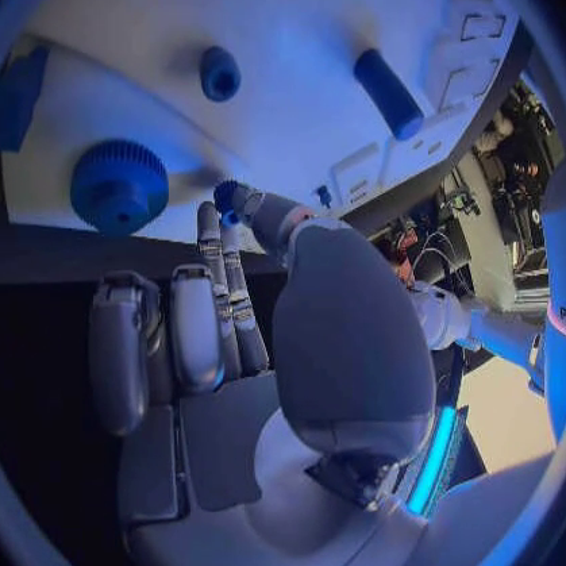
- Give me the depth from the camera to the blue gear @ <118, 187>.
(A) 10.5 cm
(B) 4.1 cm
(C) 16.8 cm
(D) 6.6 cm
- D
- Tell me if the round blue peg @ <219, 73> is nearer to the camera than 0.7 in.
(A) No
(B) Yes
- A
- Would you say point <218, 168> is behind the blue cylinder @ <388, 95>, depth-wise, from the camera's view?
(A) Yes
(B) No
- A
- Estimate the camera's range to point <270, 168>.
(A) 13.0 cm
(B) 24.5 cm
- A
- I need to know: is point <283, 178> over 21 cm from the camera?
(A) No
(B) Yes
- A
